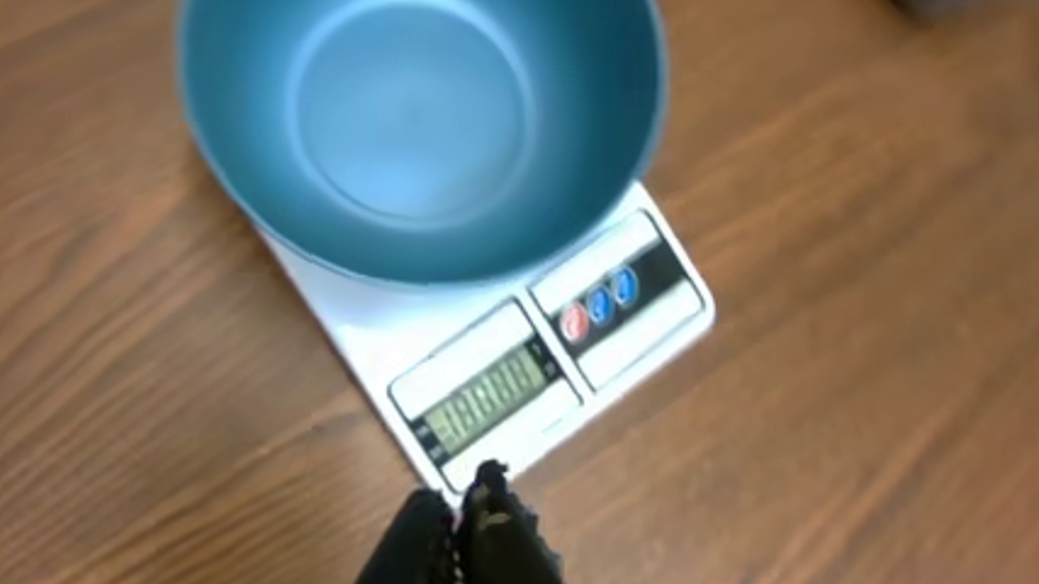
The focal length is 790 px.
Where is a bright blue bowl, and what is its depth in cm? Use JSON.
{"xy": [427, 62], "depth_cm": 33.3}
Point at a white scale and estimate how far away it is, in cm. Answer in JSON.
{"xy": [492, 366], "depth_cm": 33.2}
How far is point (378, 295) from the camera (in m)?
0.328
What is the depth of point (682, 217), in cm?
38.2
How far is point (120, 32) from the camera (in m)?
0.355
